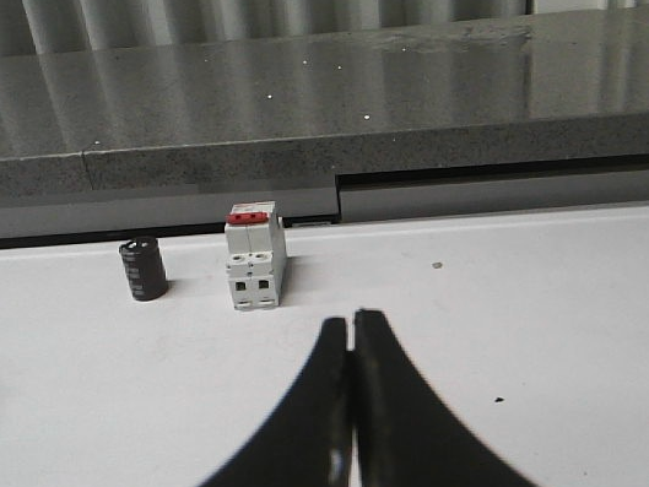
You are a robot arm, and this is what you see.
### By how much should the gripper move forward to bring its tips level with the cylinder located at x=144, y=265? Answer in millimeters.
337

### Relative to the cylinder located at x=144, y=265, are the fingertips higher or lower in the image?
lower

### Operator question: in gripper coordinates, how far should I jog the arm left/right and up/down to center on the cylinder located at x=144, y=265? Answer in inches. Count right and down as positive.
(-6.7, 6.0)

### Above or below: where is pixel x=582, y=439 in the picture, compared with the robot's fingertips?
below

